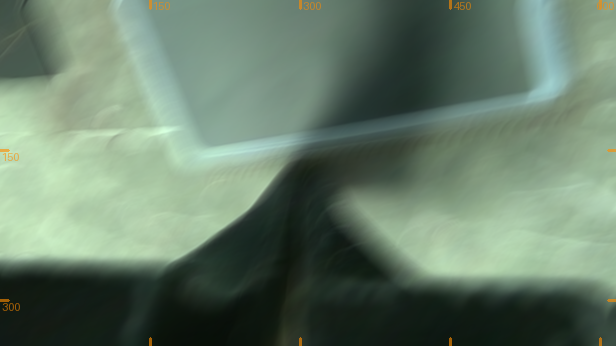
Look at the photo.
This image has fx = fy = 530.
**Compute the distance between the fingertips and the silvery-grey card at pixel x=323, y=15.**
0.053 m

